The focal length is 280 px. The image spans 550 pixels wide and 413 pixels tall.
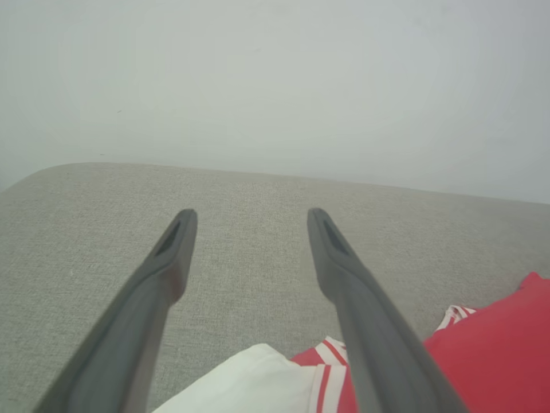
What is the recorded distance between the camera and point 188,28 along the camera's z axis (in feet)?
1.630

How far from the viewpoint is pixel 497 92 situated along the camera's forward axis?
57.7cm

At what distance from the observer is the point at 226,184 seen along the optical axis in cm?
43.0

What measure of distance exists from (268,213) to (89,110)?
487 mm

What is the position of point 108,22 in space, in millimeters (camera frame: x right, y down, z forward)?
(-307, -341, 485)

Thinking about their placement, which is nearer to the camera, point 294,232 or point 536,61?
point 294,232

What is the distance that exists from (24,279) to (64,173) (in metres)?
0.243

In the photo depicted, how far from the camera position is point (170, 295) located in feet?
0.255

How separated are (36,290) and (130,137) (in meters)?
0.446

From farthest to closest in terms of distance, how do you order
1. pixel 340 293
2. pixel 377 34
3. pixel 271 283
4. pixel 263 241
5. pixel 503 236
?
pixel 377 34, pixel 503 236, pixel 263 241, pixel 271 283, pixel 340 293

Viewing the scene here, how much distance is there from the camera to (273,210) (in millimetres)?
375

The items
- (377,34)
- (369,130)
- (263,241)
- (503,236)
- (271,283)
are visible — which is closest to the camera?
(271,283)

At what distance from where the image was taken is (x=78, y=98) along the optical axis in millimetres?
556

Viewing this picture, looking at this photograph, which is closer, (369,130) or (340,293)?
(340,293)

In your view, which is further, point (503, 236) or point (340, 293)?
point (503, 236)

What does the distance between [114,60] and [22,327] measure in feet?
1.659

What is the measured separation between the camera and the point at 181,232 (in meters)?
0.087

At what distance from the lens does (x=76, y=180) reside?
40.2 cm

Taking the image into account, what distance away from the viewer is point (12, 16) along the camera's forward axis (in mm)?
468

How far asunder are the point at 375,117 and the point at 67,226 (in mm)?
574

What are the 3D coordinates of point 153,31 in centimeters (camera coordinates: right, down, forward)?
(-22.6, -32.5, 49.8)

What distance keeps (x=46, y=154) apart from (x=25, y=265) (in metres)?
0.502

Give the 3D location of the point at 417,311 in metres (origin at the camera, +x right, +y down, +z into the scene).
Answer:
(0.131, 0.096, 0.266)
